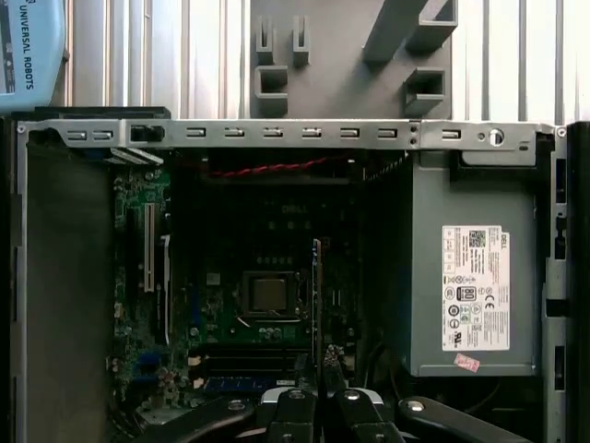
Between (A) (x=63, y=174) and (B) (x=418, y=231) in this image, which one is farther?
(A) (x=63, y=174)

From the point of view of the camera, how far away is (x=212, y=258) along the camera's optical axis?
366 mm

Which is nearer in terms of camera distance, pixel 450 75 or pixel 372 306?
pixel 372 306

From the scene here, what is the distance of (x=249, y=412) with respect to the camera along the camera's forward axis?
109 millimetres

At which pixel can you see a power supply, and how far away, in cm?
(470,268), 22.5 cm

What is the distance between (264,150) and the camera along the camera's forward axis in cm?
21.7

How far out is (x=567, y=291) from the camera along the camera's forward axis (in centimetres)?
21.5

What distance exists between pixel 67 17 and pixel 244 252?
0.308 m

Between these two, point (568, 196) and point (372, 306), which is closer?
point (568, 196)

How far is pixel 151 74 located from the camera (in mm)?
379

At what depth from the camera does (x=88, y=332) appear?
1.062 ft

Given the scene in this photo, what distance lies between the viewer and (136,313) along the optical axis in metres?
0.363

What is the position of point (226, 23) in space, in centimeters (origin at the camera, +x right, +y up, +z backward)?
(-7.0, 21.2, -37.9)

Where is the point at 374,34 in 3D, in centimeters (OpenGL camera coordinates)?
(7.4, 17.4, -32.9)

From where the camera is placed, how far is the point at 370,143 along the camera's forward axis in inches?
8.33

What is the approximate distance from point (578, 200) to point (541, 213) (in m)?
0.020

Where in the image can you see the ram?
(315, 295)

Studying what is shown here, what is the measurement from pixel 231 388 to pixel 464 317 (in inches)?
8.87

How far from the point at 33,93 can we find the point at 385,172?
0.336 metres
